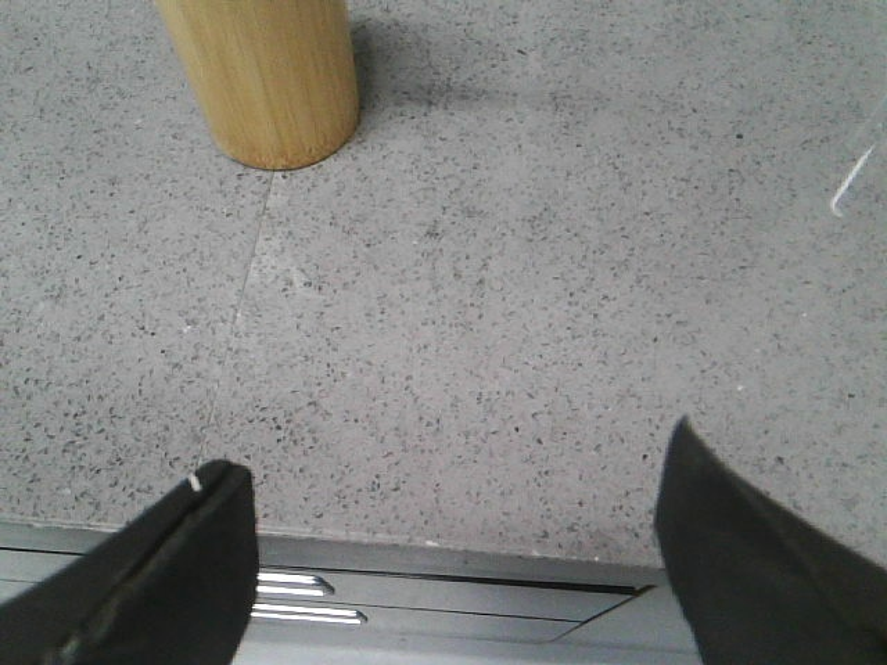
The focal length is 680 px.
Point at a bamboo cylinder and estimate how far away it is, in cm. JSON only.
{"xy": [269, 63], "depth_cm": 28.9}
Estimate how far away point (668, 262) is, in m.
0.317
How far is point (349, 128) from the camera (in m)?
0.351
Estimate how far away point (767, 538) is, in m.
0.083
